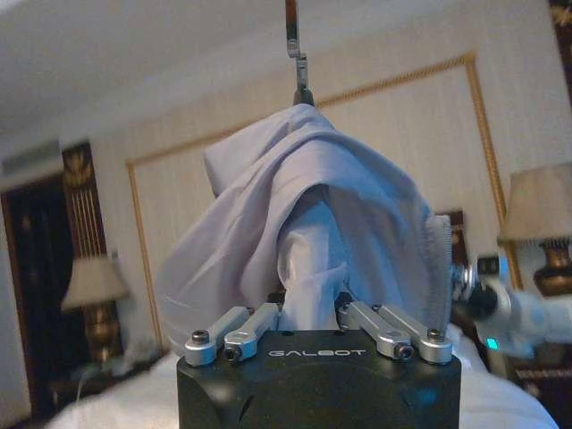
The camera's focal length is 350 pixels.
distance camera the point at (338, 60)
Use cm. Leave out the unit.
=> 210.2
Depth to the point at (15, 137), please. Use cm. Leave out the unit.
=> 305.8
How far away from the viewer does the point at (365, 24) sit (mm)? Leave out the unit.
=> 2039
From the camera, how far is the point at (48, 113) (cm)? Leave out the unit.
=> 278.0
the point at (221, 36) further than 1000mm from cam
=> yes
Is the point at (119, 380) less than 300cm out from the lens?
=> yes
